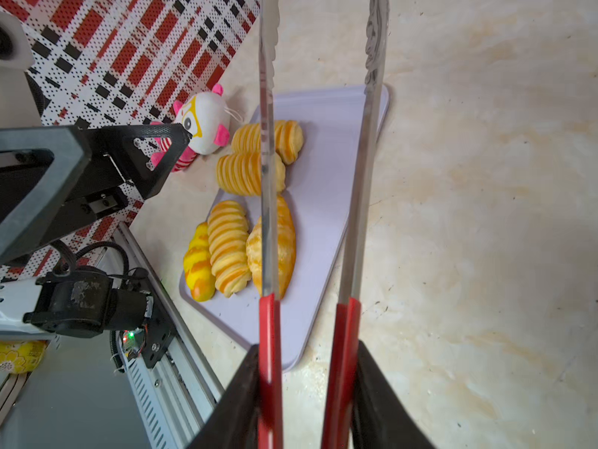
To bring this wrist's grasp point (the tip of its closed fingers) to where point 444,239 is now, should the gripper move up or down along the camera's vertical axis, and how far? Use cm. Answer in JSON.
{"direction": "up", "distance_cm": 3.4}

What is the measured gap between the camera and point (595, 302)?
0.594 ft

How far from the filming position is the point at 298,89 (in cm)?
45.8

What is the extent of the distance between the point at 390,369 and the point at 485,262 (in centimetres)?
12.9

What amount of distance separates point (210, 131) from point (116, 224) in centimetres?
40.2

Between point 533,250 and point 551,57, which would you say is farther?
point 551,57

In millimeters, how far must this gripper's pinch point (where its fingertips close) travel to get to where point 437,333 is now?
188

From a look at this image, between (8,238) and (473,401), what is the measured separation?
325 millimetres

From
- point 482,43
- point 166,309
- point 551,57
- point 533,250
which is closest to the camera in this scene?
point 533,250

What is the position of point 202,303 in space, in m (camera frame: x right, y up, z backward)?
(-0.152, -0.117, -0.404)

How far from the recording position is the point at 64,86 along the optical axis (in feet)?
1.711

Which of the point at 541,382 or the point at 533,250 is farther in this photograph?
the point at 533,250

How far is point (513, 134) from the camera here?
9.66 inches

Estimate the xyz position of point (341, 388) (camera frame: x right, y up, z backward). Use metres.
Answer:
(0.013, -0.047, -0.077)

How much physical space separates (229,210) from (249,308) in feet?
0.463

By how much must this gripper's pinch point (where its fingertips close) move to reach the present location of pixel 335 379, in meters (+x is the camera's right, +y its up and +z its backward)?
(0.010, 0.002, 0.015)

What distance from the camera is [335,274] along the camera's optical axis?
11.80 inches

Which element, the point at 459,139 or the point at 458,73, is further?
the point at 458,73

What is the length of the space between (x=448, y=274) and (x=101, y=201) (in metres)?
0.317

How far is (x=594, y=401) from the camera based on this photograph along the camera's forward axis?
16.8 centimetres

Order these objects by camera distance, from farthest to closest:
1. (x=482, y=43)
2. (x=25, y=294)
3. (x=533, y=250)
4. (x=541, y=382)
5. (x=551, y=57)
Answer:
(x=25, y=294), (x=482, y=43), (x=551, y=57), (x=533, y=250), (x=541, y=382)

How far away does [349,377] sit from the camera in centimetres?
8.0

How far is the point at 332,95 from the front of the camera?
0.399 m

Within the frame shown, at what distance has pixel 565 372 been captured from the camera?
179 mm

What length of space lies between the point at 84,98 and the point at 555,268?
80.6 centimetres

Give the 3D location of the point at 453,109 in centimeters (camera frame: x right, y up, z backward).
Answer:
(18.3, 12.7, -28.7)

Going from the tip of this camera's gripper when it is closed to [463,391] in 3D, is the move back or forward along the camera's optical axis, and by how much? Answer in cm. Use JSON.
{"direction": "forward", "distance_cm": 11.1}
